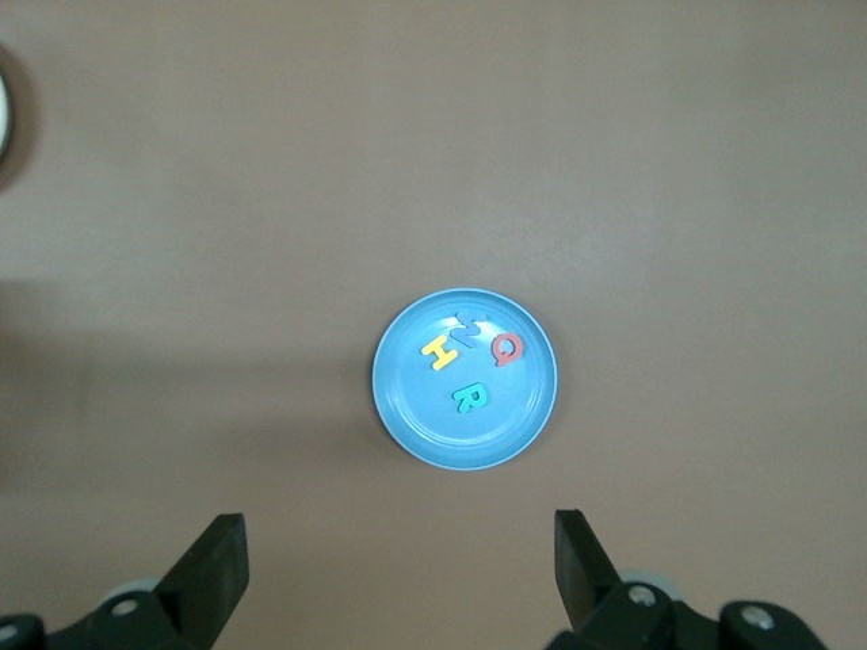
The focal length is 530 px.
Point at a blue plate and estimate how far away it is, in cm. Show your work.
Location: (465, 366)
Edge pixels: (373, 379), (556, 379)
Size in the image = 556 - 373 = 183 px
True size ≈ 19.7 cm
Distance = focal length × true size / size in the image = 530 × 19.7 / 183 = 57.1 cm
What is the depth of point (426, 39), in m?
0.566
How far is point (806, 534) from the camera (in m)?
0.590
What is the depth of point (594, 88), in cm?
56.6
